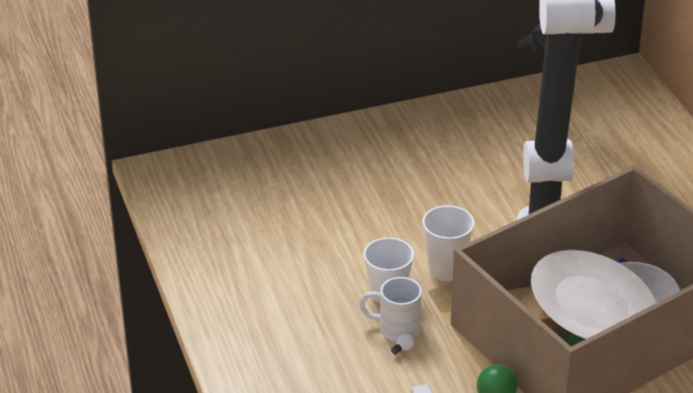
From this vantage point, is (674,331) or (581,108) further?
(581,108)

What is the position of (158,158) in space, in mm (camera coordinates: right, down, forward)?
(-363, -74, 3435)

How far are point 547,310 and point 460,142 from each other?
24.72 inches

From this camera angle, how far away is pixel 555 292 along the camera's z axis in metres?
2.988

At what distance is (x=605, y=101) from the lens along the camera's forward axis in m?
3.574

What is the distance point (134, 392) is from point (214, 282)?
2.475 ft

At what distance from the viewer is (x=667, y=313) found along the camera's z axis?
9.419 feet

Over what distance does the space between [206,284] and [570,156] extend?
2.236 feet

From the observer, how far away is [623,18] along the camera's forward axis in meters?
3.640

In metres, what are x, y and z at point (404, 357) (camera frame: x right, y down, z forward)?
(0.099, 0.272, 3.001)

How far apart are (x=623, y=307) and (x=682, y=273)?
0.571ft

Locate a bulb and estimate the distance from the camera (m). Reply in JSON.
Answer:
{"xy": [403, 343], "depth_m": 2.995}

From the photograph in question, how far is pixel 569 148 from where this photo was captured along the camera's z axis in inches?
122.84

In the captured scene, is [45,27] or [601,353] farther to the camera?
[45,27]

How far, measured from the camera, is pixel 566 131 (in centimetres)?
307.2

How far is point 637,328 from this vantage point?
9.324 ft

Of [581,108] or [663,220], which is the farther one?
[581,108]

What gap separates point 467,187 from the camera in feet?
11.021
